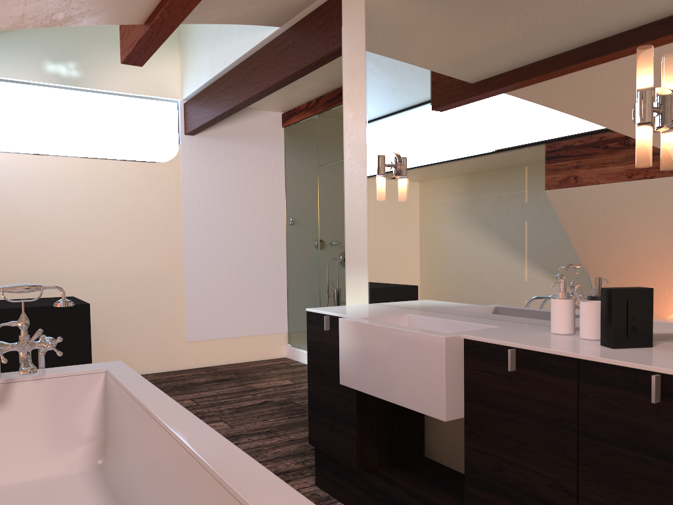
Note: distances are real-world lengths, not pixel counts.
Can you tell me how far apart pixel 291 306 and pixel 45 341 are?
3.96 metres

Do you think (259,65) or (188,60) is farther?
(188,60)

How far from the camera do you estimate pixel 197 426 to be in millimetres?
1570

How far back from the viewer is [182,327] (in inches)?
215

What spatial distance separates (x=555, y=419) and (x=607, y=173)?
2.56 feet

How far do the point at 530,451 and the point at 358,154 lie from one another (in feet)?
5.87

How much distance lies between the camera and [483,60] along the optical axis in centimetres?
223

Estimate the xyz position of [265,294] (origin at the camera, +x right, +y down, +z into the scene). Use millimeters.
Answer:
(-722, 187, 5894)

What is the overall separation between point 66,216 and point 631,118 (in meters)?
4.48

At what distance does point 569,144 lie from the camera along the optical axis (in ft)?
6.27

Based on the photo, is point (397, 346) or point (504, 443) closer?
point (504, 443)

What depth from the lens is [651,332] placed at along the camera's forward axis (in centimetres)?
157

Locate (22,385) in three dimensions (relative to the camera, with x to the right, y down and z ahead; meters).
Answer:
(-1.18, 0.41, 2.20)

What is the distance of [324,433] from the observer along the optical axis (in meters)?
2.64

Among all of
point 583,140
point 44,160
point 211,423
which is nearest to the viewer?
point 583,140

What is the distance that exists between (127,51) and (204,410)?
243 cm

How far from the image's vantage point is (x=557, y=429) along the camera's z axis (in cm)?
157

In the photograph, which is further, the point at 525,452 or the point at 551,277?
the point at 551,277

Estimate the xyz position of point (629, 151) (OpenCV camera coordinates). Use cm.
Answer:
(87, -37, 174)

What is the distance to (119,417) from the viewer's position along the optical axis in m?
2.12

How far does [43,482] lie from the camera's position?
2.13 metres

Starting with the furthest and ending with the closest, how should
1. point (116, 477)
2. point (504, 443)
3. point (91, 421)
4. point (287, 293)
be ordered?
point (287, 293) → point (91, 421) → point (116, 477) → point (504, 443)

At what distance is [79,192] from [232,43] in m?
1.84
